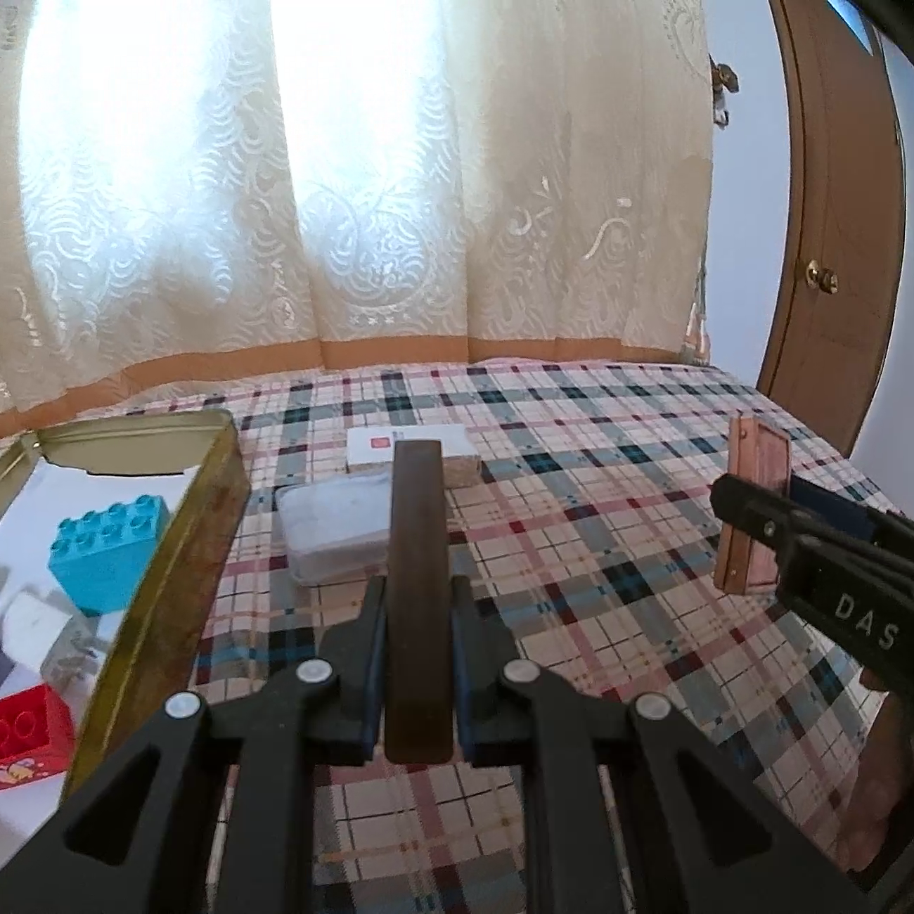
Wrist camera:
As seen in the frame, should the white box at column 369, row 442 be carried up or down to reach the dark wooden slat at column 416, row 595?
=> down
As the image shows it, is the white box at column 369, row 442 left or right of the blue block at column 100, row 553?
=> right
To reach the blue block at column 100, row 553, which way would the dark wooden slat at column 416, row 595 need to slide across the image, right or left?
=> left
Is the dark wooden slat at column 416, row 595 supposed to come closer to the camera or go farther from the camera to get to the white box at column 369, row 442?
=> farther
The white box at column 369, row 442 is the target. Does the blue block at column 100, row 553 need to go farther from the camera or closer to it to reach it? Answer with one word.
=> farther
